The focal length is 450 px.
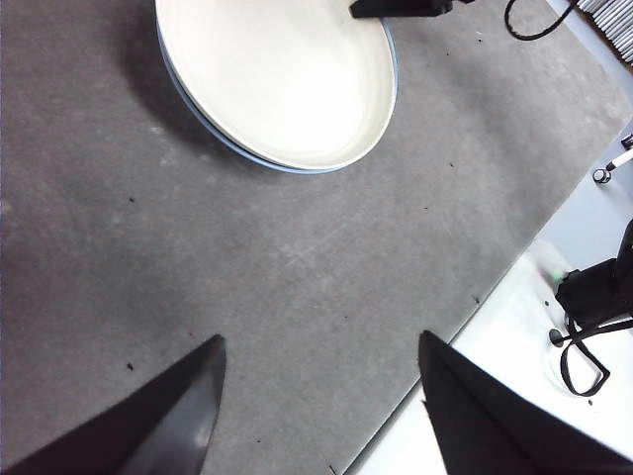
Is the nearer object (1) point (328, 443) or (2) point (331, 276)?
(1) point (328, 443)

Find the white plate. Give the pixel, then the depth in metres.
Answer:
(288, 80), 0.396 metres

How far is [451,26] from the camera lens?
0.646 meters

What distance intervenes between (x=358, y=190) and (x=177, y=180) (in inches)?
6.79

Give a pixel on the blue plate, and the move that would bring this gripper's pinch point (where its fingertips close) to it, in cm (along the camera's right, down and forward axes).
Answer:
(224, 140), offset (-7.6, -10.4, 21.6)

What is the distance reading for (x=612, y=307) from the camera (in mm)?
448

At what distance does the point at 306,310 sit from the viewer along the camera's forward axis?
367mm

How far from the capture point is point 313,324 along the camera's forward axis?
0.365 m

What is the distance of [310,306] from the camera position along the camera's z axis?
370 millimetres

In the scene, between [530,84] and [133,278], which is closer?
[133,278]

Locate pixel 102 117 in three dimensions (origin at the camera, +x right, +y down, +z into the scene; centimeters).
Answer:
(-17.4, -9.5, 35.5)

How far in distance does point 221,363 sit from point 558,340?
46.1 cm

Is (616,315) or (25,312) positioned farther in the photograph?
(616,315)

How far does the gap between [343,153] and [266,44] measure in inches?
4.59

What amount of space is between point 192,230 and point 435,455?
0.869ft

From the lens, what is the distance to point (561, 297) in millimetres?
503

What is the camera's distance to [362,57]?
0.423 m

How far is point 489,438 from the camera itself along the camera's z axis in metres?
0.080

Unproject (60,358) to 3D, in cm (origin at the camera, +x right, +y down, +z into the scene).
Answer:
(-16.2, 7.5, 27.9)
